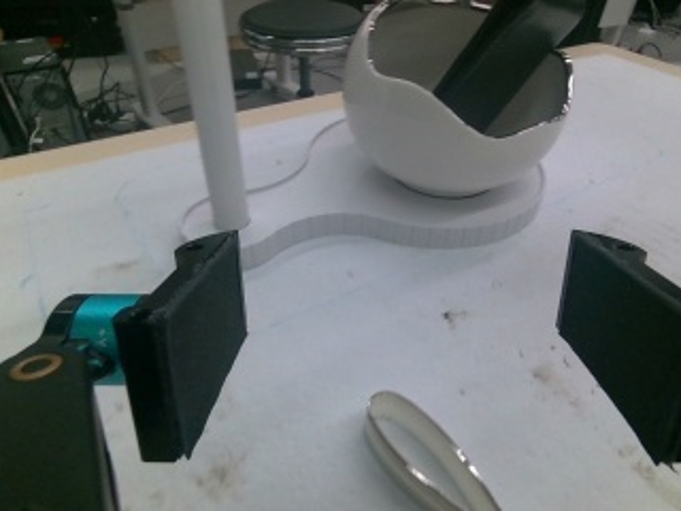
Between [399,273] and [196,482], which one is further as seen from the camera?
[399,273]

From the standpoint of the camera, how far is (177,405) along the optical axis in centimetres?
7.4

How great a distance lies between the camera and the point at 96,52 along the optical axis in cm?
228.0

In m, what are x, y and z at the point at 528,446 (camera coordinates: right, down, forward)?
(0.075, 0.076, 0.180)

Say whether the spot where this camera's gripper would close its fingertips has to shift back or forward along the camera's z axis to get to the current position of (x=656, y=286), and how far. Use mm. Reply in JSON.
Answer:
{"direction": "back", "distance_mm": 37}

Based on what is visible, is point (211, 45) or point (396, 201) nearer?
point (211, 45)

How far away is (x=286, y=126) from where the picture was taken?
39.1cm

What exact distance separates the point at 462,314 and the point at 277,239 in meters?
0.109

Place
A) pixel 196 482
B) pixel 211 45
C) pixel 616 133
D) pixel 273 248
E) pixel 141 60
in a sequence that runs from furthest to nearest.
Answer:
pixel 141 60, pixel 616 133, pixel 273 248, pixel 211 45, pixel 196 482

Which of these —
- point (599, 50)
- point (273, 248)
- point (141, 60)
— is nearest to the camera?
point (273, 248)

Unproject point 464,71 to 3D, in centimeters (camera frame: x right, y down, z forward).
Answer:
(6.2, -9.1, 22.5)

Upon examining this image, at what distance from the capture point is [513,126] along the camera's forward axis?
0.995 feet

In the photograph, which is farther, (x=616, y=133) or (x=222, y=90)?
(x=616, y=133)

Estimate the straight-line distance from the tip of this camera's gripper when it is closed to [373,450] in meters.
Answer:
0.089

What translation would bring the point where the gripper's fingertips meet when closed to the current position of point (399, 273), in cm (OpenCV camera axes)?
(1.8, 0.2, 14.1)

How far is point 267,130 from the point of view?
1.264 feet

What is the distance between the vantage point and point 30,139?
4.289ft

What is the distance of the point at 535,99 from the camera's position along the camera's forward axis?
0.287 metres

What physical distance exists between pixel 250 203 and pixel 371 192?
0.075 meters

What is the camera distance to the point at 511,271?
258 mm

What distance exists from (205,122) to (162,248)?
8.2 centimetres

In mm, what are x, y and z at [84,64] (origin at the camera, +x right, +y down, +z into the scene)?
(-1205, -899, 2221)

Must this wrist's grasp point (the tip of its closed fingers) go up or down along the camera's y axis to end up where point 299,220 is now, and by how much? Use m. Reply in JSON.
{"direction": "up", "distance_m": 0.028}

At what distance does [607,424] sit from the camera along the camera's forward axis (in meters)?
0.187

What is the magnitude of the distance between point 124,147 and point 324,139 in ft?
0.510

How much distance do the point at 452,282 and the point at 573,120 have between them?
0.881 feet

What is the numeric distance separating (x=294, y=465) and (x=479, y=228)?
0.167 meters
